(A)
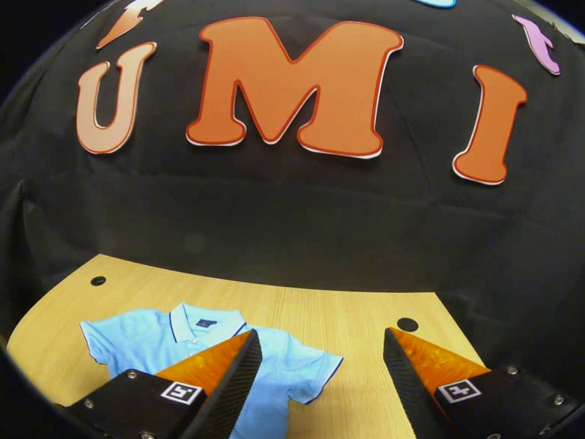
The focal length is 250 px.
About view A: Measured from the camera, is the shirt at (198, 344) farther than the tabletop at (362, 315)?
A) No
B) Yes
A
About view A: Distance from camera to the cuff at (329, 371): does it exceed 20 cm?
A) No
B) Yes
B
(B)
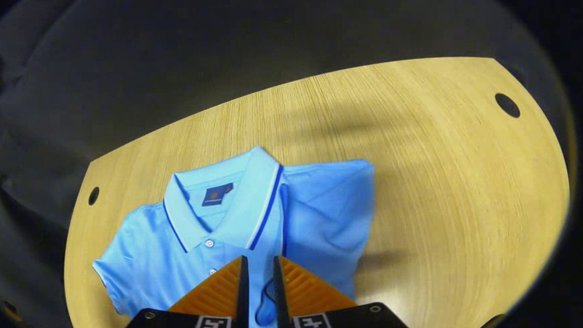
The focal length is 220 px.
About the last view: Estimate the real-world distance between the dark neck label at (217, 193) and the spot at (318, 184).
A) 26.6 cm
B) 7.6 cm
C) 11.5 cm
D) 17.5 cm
C
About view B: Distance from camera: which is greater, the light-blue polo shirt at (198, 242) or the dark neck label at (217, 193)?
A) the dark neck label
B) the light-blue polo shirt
A
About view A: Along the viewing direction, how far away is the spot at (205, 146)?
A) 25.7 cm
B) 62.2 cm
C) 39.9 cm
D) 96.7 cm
C
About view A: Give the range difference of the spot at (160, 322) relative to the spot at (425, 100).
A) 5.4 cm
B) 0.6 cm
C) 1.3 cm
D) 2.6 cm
A
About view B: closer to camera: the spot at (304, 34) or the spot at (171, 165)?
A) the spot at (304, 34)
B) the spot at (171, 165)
A
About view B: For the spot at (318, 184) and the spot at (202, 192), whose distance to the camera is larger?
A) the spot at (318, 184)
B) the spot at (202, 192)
B
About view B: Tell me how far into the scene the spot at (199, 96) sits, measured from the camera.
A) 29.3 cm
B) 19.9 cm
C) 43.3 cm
A
